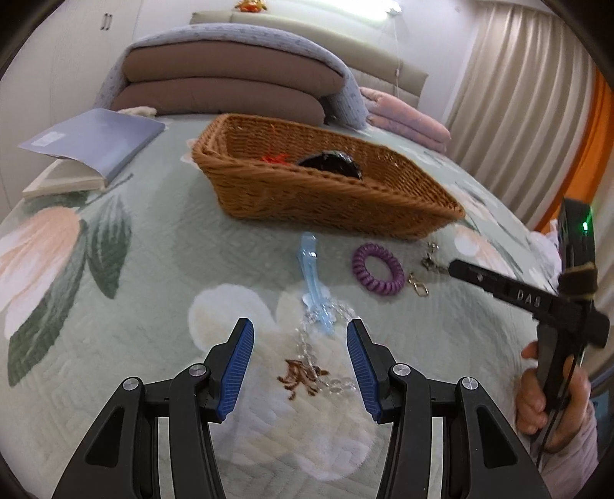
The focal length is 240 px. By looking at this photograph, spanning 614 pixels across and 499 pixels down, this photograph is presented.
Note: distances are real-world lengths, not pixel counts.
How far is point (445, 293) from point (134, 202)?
1.080 ft

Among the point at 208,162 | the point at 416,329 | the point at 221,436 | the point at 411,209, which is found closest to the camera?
the point at 221,436

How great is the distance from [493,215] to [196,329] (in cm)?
82.6

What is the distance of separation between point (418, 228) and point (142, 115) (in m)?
0.549

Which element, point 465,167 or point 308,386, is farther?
point 465,167

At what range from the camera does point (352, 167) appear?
21.8cm

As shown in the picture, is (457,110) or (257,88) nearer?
(257,88)

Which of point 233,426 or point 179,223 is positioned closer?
point 233,426

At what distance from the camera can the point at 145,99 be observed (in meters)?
0.399

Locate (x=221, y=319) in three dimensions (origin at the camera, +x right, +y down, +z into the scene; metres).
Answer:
(-0.049, 0.034, 0.136)

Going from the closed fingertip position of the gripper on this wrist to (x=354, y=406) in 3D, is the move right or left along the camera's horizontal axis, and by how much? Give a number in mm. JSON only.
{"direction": "right", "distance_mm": 31}

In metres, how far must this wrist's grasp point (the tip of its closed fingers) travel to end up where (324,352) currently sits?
0.026

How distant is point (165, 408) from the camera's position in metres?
0.060

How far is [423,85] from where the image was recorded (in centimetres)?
141.4

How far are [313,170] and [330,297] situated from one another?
93 millimetres

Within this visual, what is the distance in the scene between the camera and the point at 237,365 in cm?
8.8

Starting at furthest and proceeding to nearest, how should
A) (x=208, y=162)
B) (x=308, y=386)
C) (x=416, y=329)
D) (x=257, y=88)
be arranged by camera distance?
1. (x=257, y=88)
2. (x=416, y=329)
3. (x=208, y=162)
4. (x=308, y=386)

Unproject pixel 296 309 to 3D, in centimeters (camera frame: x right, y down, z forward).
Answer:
(-0.4, 3.1, 15.6)

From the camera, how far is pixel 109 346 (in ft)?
0.322

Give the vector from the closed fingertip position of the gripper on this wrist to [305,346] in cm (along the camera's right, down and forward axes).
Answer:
(0.2, 1.6, 0.7)

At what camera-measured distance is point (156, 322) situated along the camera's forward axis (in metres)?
0.121

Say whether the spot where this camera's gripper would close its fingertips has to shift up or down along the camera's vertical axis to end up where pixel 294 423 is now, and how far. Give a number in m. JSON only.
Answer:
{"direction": "down", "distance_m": 0.049}

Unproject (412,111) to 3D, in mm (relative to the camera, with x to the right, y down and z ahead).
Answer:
(651, -891, 1080)

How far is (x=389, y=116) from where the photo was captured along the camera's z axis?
109.5cm

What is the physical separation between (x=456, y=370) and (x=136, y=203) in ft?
1.072

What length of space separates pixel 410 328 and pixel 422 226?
11.9 centimetres

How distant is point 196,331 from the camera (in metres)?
0.125
